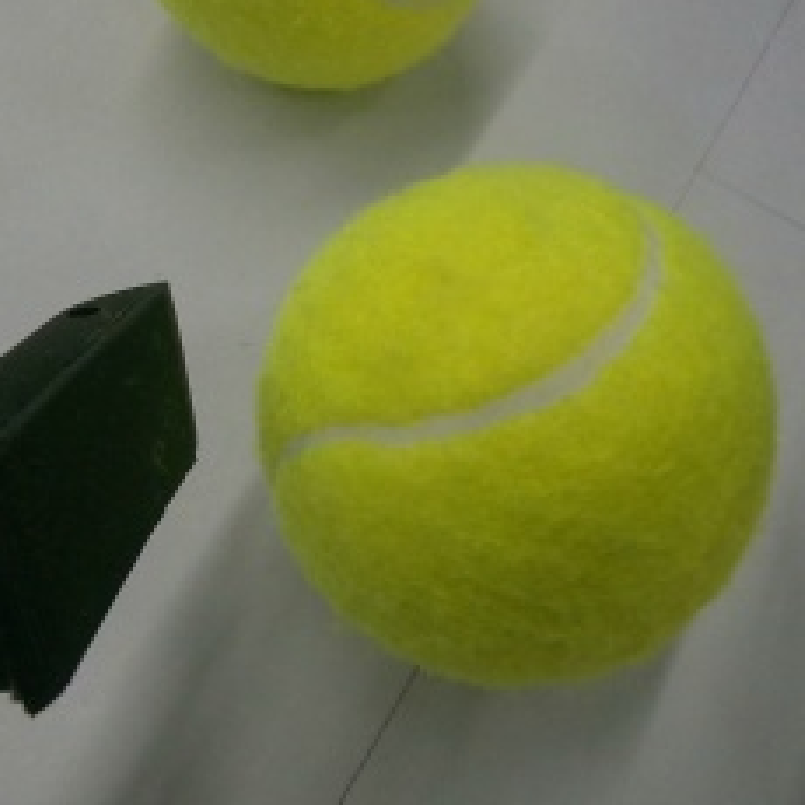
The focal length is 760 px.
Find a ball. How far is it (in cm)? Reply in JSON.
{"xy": [519, 425], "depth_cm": 7.2}
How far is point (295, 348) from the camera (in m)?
0.084
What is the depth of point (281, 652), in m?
0.120
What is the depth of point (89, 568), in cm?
7.3
